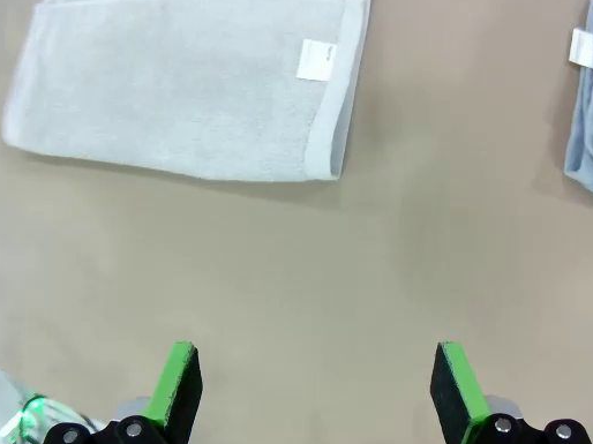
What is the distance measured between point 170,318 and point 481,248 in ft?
0.929

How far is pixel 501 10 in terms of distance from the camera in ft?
0.910

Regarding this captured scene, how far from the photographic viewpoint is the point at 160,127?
344 millimetres

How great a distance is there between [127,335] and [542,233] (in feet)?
1.296

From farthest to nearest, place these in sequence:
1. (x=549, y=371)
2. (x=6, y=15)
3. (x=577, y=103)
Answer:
(x=6, y=15) > (x=549, y=371) > (x=577, y=103)

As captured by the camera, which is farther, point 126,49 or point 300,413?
point 300,413

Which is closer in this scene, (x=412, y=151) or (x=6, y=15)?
(x=412, y=151)

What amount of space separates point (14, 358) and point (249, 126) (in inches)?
16.70

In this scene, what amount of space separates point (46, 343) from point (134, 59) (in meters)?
0.330

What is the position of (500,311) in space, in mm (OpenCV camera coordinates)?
(171, 74, 318)

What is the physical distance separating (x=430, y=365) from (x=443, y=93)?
0.741ft

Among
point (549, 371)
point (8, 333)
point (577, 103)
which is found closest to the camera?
point (577, 103)

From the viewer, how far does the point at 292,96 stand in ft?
1.038

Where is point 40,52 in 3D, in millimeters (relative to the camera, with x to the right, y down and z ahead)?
(-266, -180, 356)

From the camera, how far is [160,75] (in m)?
0.336

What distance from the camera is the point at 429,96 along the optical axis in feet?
0.989

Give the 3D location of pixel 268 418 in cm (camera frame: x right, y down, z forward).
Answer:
(-2.8, 18.9, 37.5)

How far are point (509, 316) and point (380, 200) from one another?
15.0 centimetres

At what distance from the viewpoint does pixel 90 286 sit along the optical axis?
0.387 m

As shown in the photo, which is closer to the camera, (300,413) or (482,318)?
(482,318)

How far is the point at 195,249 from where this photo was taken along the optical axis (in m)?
0.358

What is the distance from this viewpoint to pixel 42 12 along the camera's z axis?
0.349 m

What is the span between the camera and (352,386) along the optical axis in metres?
0.353
